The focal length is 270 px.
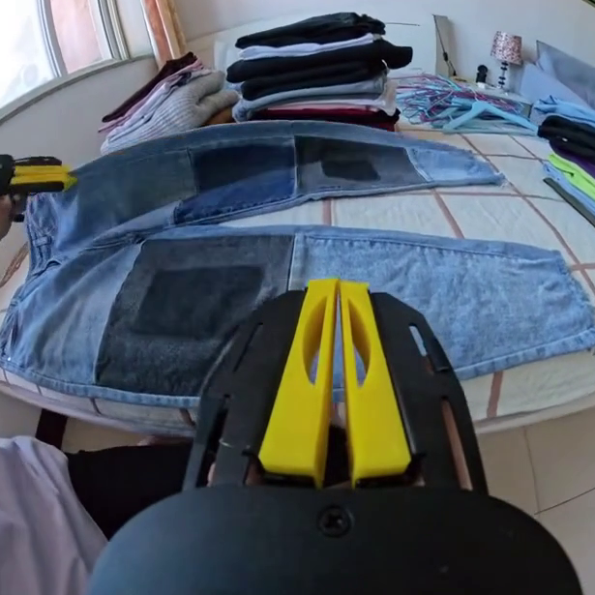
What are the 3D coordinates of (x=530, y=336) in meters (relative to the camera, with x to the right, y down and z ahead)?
(0.288, 0.043, 0.251)

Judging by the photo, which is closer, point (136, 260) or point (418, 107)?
point (136, 260)

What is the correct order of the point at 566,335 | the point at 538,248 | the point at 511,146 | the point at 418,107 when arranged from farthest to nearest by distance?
the point at 418,107
the point at 511,146
the point at 538,248
the point at 566,335

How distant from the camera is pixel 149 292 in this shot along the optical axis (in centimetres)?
39.7

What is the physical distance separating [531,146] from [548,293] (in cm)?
73.1

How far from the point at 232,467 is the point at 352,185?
53.1cm

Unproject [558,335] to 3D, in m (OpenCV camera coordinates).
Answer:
(0.337, 0.042, 0.240)

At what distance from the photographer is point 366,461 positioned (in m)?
0.056

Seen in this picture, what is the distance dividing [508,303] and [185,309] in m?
0.440

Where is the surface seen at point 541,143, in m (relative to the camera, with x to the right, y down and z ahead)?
(0.835, -0.587, 0.617)

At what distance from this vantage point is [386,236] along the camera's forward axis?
0.392 metres

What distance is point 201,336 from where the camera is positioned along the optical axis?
334 millimetres

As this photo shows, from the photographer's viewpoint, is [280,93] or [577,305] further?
[280,93]

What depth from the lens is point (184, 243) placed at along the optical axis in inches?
17.61

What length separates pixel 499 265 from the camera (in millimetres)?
324

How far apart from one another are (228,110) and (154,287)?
2.161 ft

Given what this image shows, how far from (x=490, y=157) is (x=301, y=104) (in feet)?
1.717

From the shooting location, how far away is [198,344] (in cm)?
32.8

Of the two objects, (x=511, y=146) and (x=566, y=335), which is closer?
(x=566, y=335)

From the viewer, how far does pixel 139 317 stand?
37.3cm

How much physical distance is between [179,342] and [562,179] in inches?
35.45

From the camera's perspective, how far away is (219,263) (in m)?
0.404

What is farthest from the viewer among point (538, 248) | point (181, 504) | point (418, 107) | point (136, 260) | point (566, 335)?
point (418, 107)
